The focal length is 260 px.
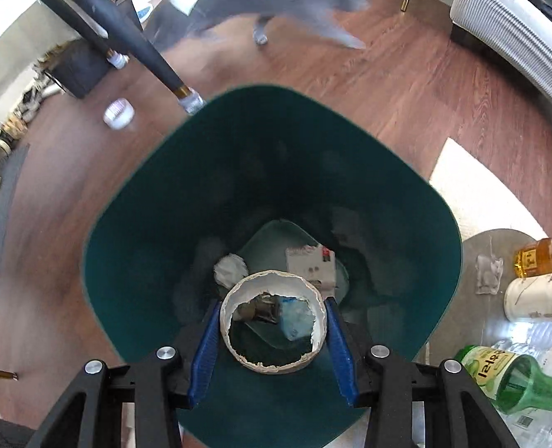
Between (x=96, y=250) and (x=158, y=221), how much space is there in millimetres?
69

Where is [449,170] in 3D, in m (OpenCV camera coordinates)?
(0.365, -0.117, 0.436)

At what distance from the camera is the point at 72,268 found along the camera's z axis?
1.504 ft

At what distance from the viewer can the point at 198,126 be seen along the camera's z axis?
0.598ft

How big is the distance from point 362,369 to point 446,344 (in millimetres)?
268

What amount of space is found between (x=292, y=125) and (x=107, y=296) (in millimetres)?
202

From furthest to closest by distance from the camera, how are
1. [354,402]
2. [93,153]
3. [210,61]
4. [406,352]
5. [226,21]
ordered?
[226,21], [210,61], [93,153], [406,352], [354,402]

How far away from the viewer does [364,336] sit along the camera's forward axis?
84 millimetres

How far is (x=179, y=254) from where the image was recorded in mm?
278

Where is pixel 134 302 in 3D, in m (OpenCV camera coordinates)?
(-0.123, 0.067, 0.188)

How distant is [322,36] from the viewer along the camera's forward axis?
591mm

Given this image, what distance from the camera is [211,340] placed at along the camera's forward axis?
3.46 inches

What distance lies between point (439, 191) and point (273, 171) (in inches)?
13.95

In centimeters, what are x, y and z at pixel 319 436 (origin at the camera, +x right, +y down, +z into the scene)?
(2.7, 12.6, 11.1)

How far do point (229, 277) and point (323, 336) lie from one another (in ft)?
0.968

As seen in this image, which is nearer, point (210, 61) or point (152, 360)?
point (152, 360)

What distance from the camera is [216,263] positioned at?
15.44 inches

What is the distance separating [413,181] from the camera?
0.485 feet

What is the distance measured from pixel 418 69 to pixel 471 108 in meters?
0.181

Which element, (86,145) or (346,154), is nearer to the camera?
(346,154)

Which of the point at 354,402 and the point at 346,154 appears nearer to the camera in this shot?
the point at 354,402

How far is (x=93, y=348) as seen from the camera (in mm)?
401

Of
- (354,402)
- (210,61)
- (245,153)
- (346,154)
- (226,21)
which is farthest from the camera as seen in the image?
(226,21)
